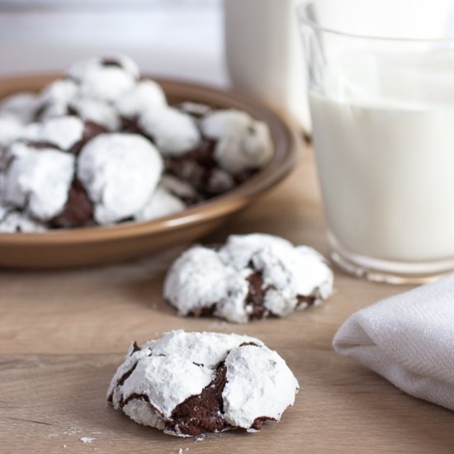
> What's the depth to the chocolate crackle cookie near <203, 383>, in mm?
The chocolate crackle cookie near <203, 383> sits about 347mm away.
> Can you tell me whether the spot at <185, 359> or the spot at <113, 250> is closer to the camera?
That's the spot at <185, 359>.
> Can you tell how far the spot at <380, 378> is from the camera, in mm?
Around 377mm.
